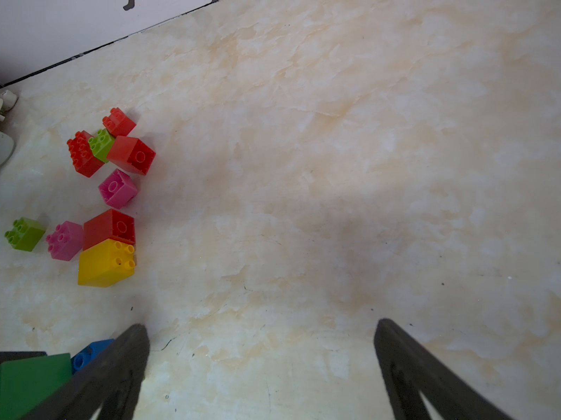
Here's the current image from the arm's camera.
camera to the yellow brick seen at (106, 264) distance pls
I need it in mm. Reply in plain English. That's 220mm.
Camera-to-point (425, 319) range? I need it in mm. Reply in plain English. Depth: 176mm.
Can you tell how far point (228, 172) is from the camera? I need it in mm. Reply in plain English. The camera is 260mm from point (228, 172).
what is distance of point (238, 393) to the camera
I need it in mm. Reply in plain English. Point (238, 393) sits about 186mm away.
Not the pixel distance, the real one: how far is point (146, 278) from the yellow brick seen at (106, 264)? I need it in mm. Reply in plain English. Straight line: 39mm.
What's the z-distance of point (213, 93) from the camera? I need it in mm. Reply in plain English. 309mm.
